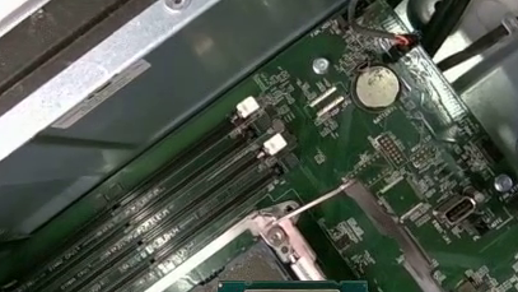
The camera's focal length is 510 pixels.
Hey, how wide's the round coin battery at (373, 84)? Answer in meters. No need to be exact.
0.02 meters
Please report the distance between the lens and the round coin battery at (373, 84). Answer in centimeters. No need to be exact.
23 centimeters
